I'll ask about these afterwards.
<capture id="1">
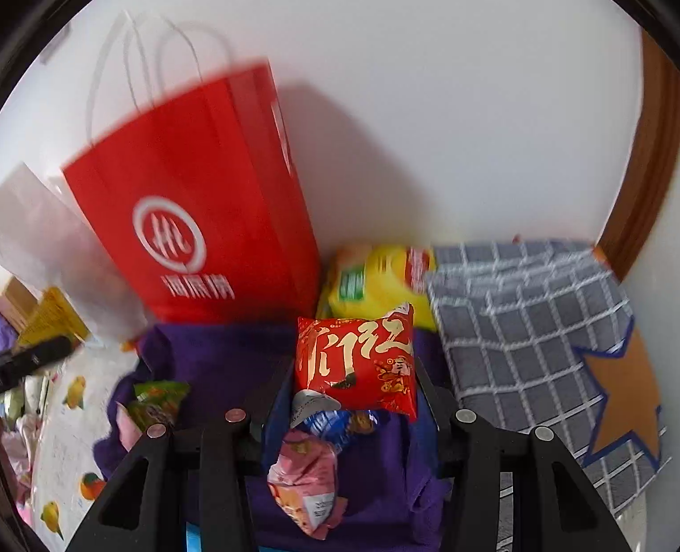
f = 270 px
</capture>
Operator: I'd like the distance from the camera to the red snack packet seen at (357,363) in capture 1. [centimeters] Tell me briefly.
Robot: Around 9.6 centimeters.
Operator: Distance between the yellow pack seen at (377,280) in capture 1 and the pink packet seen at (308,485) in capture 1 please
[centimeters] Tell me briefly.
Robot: Approximately 20.8 centimeters.
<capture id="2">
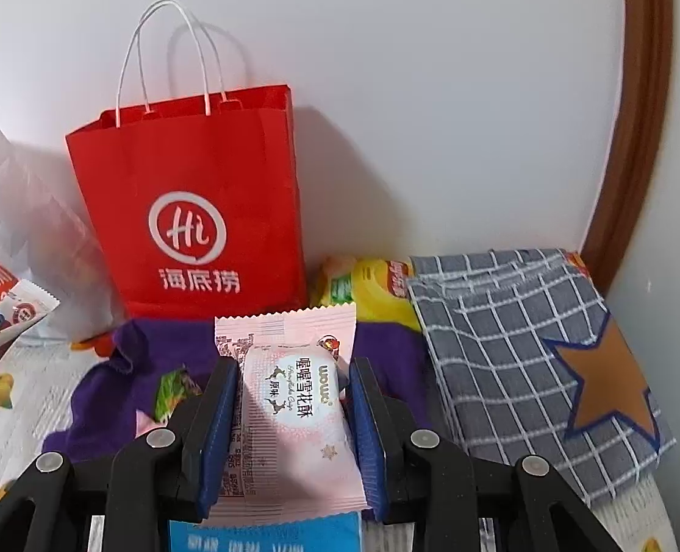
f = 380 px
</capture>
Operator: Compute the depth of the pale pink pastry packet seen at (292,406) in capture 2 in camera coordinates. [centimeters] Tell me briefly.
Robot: About 10.1 centimeters from the camera.
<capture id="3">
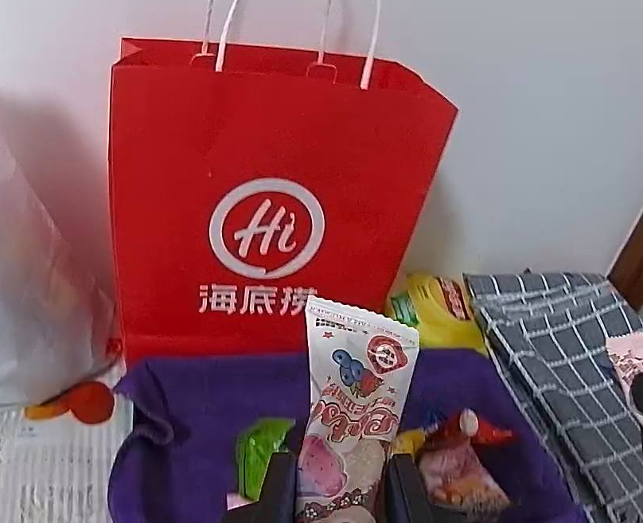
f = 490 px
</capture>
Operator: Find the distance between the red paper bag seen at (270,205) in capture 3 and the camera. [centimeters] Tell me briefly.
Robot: Close to 34.6 centimeters.
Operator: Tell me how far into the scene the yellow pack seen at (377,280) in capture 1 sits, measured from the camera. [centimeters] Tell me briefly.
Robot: 29.0 centimeters or so.
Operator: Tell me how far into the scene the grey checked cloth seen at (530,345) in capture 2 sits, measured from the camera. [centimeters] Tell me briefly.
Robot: Somewhere near 39.2 centimeters.
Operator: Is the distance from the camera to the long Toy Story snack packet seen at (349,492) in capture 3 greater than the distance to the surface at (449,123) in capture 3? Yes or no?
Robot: no
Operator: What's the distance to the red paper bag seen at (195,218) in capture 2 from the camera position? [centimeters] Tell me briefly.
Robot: Estimated at 34.6 centimeters.
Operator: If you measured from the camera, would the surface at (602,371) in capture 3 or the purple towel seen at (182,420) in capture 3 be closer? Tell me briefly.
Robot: The purple towel seen at (182,420) in capture 3.
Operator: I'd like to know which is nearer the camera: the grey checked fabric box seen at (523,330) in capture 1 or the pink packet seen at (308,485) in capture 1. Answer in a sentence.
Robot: The nearer one is the pink packet.
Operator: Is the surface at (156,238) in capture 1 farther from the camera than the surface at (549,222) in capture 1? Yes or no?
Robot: no
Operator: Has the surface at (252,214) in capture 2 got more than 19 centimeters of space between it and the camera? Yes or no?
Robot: yes
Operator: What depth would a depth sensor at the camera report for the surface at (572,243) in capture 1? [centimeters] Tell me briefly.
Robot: 25.3 centimeters, roughly.
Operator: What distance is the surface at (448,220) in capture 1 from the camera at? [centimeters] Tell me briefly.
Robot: Roughly 31.4 centimeters.
